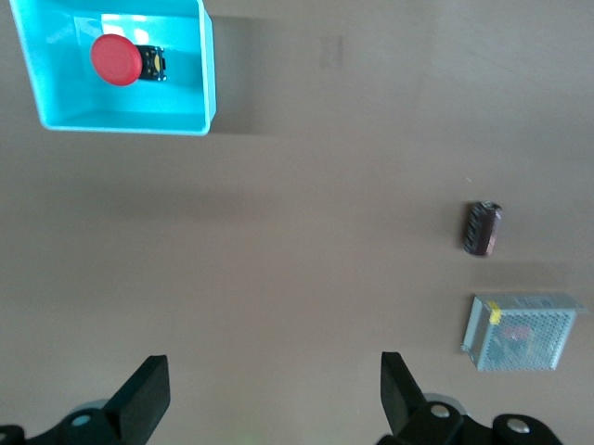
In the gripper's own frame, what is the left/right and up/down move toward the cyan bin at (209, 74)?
left by 7.0 cm, up by 18.2 cm
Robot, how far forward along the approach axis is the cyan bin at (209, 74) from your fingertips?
approximately 16.8 cm
